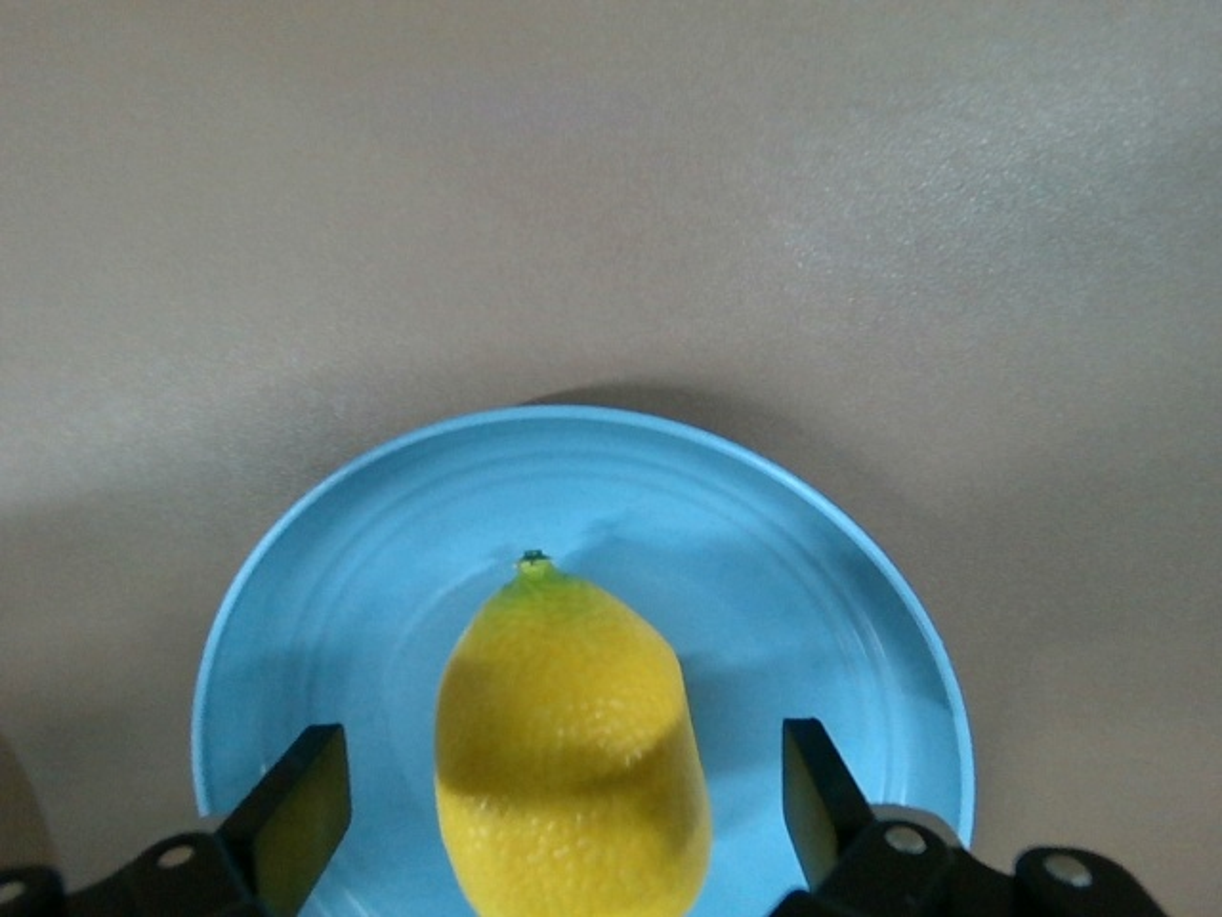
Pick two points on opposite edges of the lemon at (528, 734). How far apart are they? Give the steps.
Actual size ≈ 5.5 cm
Edges: (436, 734), (692, 734)
Apparent size = 692 - 436 = 256 px
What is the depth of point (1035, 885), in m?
0.093
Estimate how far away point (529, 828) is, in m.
0.141
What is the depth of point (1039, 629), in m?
0.192
